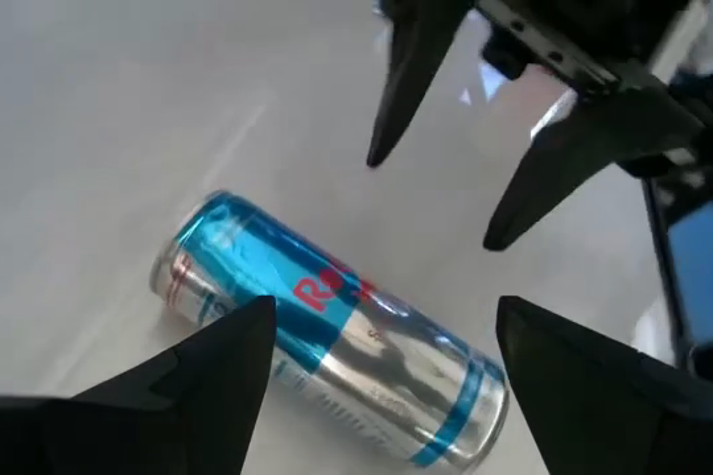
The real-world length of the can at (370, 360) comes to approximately 14 cm.
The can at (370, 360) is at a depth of 15 cm.
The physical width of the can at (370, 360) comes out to 5 cm.
